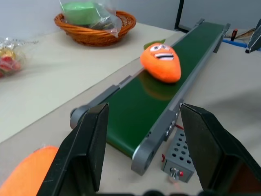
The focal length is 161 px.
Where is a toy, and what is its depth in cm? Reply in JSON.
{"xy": [162, 62], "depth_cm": 25.9}
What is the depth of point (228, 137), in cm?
6.6
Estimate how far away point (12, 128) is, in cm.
26.5
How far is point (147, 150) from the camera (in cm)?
17.0
